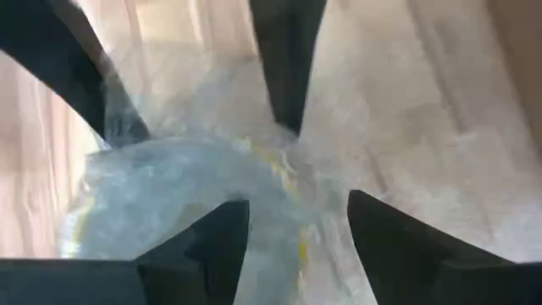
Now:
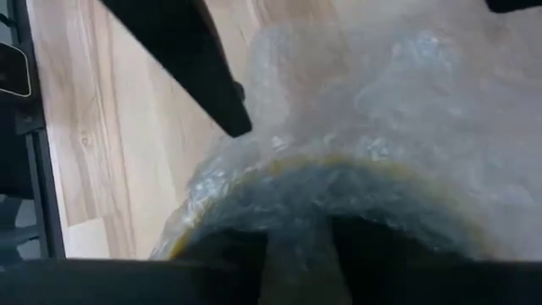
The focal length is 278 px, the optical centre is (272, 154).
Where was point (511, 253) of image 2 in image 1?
out of view
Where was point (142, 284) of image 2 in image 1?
on the gripper
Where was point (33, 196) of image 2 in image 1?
out of view
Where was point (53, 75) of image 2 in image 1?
[0, 134]
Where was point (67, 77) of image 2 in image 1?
[16, 138]
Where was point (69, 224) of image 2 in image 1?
hidden
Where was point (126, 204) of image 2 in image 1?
hidden
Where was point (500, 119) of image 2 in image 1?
hidden
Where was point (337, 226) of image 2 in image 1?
on the gripper
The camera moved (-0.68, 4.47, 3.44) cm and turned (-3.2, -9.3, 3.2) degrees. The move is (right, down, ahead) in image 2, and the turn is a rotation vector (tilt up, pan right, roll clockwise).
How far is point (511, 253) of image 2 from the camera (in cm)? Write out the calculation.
In image 1: out of view, so can't triangulate
Depth by eye ≈ 15.9 cm
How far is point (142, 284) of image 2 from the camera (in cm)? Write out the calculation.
In image 1: it moves with the camera, so can't triangulate
Depth by eye ≈ 3.5 cm
